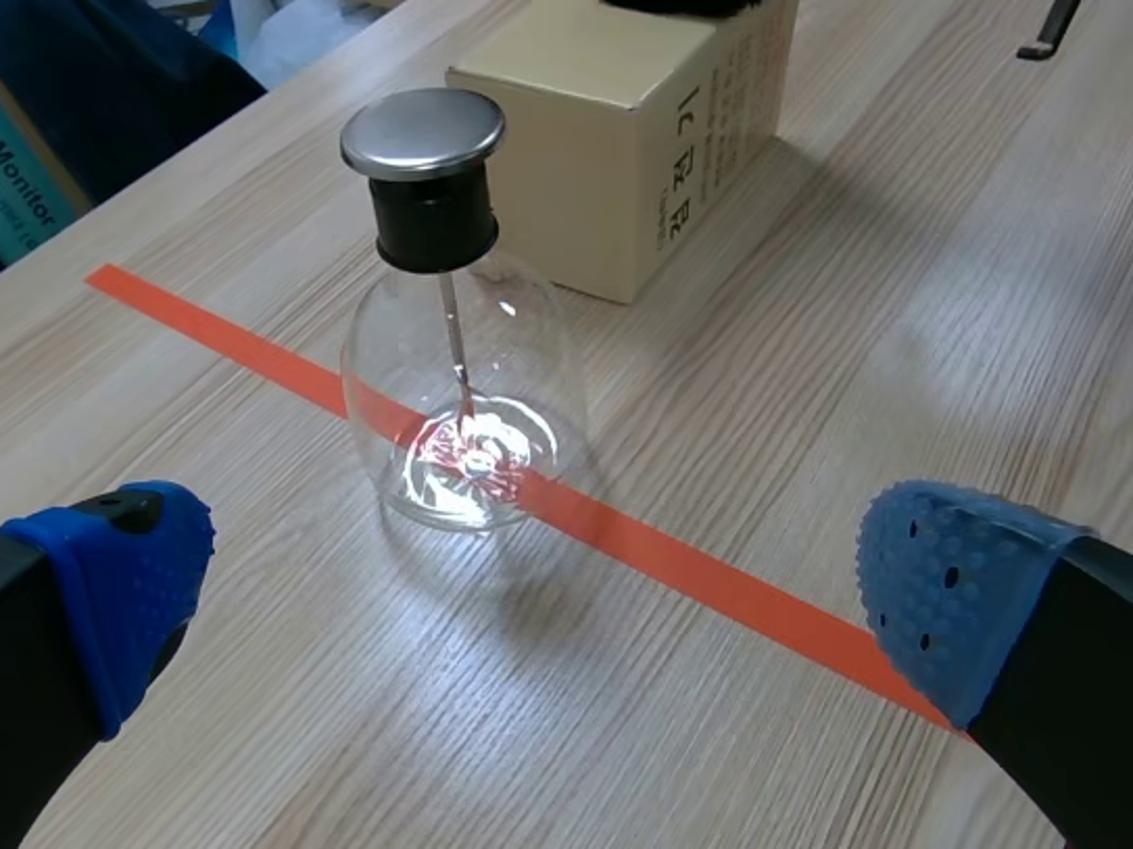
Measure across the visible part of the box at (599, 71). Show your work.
True size ≈ 13.9 cm
Opposite edges: (524, 7), (730, 181)
Apparent size = √((730 − 524)² + (181 − 7)²) = 270 px
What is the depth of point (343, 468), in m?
0.36
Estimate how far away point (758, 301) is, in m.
0.39
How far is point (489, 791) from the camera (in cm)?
26.9
